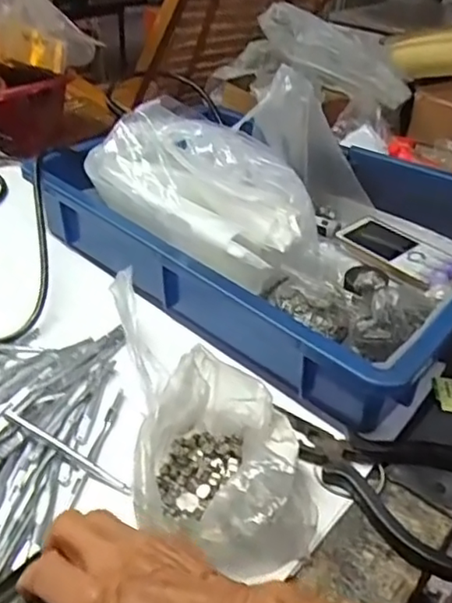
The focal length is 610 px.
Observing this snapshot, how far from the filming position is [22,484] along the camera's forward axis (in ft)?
1.291

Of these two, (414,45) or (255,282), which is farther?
(414,45)

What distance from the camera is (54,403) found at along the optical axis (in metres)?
0.449

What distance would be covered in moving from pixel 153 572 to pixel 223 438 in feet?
0.466

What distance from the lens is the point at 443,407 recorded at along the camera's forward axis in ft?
1.533

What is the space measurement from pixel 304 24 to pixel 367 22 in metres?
0.452

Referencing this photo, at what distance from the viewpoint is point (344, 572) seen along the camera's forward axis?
361mm

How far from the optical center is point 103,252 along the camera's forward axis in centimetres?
59.1

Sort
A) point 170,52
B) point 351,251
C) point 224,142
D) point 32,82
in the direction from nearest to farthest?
point 224,142, point 351,251, point 32,82, point 170,52

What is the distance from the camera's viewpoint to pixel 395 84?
3.045ft

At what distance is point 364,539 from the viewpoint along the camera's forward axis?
0.381 meters

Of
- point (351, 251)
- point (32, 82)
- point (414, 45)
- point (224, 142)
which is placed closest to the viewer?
point (224, 142)

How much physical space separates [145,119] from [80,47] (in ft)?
2.549

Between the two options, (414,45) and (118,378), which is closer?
(118,378)

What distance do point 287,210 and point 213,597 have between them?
0.337 metres

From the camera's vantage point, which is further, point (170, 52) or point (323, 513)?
point (170, 52)

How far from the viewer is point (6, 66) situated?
3.483 feet

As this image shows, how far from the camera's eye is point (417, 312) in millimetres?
470

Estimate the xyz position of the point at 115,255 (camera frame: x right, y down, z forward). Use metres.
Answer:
(-0.103, -0.043, 0.570)

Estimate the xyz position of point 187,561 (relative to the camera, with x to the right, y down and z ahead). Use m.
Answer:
(-0.019, 0.124, 0.302)

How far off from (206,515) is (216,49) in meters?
1.573

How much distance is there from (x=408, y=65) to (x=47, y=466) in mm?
767

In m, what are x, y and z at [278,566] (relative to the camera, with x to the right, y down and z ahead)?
(0.030, 0.150, 0.357)
